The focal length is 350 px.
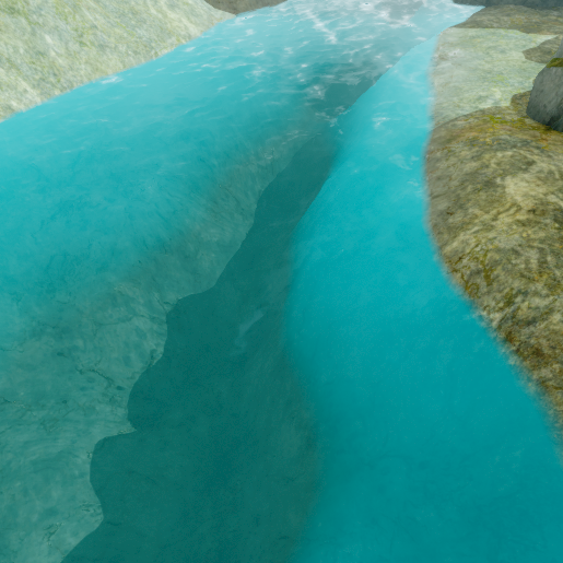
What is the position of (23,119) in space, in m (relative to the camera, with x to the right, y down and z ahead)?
(-10.67, -6.67, 15.93)

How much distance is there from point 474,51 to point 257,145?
11764 mm

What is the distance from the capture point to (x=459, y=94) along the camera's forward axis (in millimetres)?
13533

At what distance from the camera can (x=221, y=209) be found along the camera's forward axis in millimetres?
18491

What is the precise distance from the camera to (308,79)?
2661 centimetres

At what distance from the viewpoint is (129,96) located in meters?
18.2

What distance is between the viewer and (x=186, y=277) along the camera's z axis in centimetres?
1668

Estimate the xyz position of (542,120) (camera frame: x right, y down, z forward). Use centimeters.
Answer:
(839, -512, 1093)

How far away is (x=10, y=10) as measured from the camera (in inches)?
648

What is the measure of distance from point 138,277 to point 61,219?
353 centimetres

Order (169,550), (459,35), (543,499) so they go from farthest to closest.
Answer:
(459,35) → (169,550) → (543,499)

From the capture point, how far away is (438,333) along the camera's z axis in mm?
7909

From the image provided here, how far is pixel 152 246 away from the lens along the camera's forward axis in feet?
51.4

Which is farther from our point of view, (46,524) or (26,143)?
(26,143)

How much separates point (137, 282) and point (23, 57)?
35.4 feet

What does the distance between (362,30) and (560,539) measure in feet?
115

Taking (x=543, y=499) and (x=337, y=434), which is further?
(x=337, y=434)

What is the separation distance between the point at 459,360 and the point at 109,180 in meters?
15.4

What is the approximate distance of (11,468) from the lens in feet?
35.7

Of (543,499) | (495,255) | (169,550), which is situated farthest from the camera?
(169,550)

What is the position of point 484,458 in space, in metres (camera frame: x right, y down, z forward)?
(3.96, 3.45, 6.32)

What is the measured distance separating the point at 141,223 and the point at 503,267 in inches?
531

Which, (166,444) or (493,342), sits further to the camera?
(166,444)
